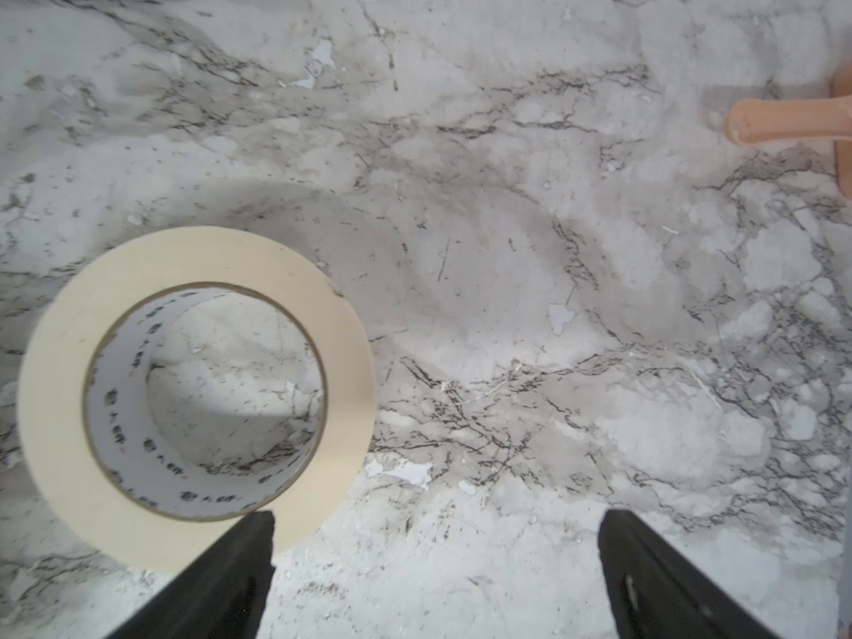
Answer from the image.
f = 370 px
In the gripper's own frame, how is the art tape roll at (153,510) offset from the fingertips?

Left 3.7 in, then down 0.8 in, then forward 0.9 in.

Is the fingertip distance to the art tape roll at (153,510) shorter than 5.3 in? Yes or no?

Yes.

